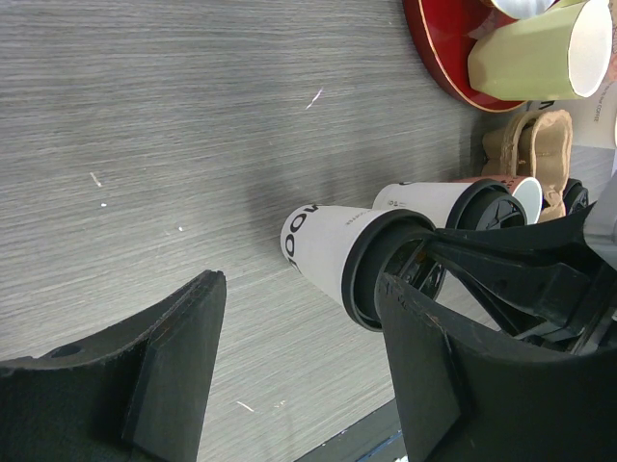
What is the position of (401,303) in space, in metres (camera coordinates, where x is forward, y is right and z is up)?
(0.113, 0.028, -0.021)

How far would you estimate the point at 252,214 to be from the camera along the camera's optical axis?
322mm

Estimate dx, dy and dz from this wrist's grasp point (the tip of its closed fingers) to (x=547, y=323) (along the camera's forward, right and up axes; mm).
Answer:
(10, 105, -21)

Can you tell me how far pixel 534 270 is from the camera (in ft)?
0.551

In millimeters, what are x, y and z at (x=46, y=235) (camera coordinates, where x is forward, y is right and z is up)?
(244, -171, -2)

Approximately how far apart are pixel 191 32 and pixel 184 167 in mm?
96

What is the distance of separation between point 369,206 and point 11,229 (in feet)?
0.974

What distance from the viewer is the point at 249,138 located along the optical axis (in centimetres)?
30.6

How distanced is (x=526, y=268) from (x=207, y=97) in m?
0.238

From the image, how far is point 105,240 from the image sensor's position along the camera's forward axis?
0.264m

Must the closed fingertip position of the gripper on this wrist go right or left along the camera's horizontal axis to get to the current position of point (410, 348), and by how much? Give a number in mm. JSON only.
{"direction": "right", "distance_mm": 31}

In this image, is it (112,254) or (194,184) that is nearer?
(112,254)

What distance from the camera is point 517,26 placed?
1.210 ft

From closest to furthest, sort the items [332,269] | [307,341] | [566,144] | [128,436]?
[128,436], [332,269], [307,341], [566,144]

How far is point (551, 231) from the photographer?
0.178m

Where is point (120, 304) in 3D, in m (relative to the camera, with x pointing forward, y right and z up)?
(0.279, -0.140, -0.053)

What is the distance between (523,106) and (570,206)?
165 mm

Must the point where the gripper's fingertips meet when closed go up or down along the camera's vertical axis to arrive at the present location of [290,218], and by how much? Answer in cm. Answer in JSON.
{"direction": "up", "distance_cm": 3.2}

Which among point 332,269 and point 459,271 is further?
point 332,269

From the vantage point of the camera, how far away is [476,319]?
0.561m

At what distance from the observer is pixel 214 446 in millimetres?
352

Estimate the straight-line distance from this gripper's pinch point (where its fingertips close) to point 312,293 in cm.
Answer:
23.1

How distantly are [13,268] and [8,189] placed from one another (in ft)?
0.165

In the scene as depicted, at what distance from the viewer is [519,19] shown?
38.8 cm

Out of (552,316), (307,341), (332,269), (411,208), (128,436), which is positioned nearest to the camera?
(128,436)

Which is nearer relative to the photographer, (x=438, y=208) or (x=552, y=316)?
(x=552, y=316)

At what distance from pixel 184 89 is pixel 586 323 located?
27.3cm
